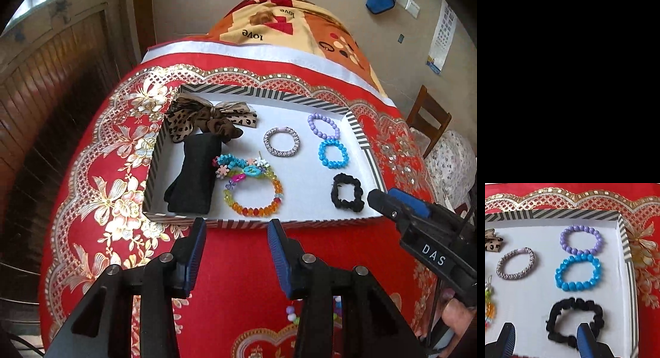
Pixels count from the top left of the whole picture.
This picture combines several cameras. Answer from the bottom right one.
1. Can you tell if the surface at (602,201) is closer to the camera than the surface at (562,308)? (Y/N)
N
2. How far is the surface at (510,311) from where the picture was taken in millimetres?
214mm
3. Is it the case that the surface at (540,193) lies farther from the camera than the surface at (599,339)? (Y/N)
Y
